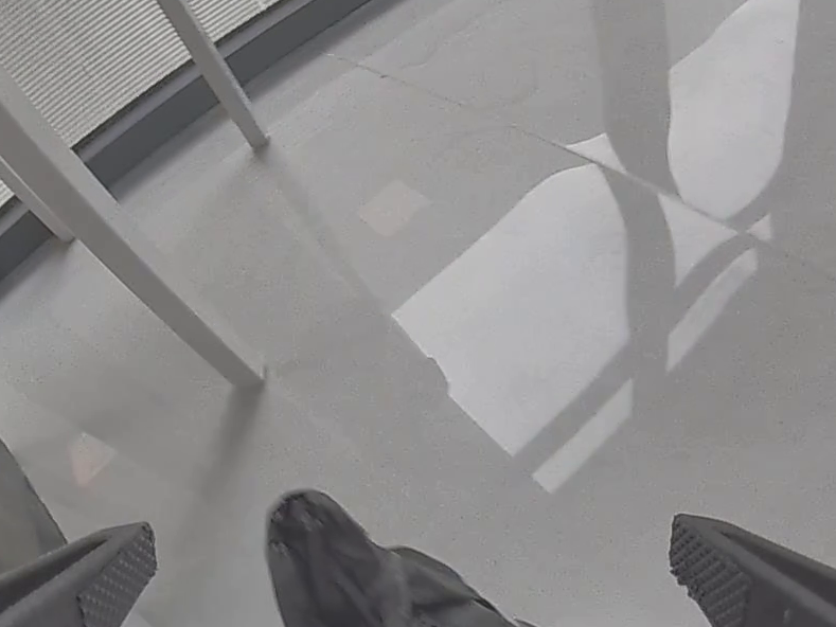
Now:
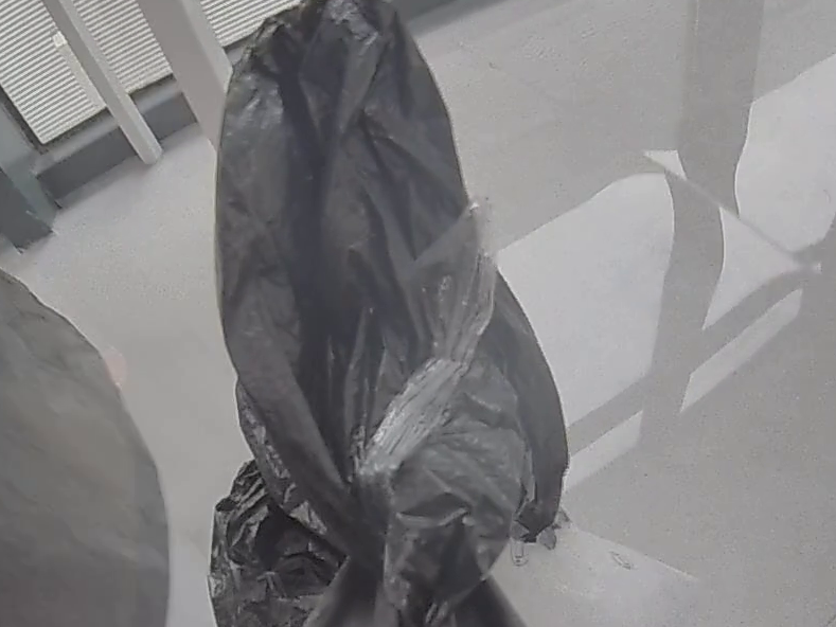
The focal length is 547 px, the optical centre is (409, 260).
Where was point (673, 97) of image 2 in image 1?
[575, 77]
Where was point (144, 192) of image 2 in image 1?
[69, 268]
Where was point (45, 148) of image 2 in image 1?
out of view
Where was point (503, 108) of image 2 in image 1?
[405, 121]
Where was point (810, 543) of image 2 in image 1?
[776, 537]
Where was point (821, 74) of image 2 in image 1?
[726, 22]
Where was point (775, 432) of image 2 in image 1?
[721, 420]
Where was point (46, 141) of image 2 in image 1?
out of view
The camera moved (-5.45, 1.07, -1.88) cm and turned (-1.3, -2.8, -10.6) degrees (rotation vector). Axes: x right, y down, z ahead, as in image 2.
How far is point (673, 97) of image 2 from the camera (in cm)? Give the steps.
Same point in image 1: (575, 77)
Lens distortion: too large to triangulate
Estimated depth ≈ 54.8 cm
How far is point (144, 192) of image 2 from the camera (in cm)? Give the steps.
Same point in image 1: (69, 268)
Lens distortion: too large to triangulate
Estimated depth ≈ 71.9 cm
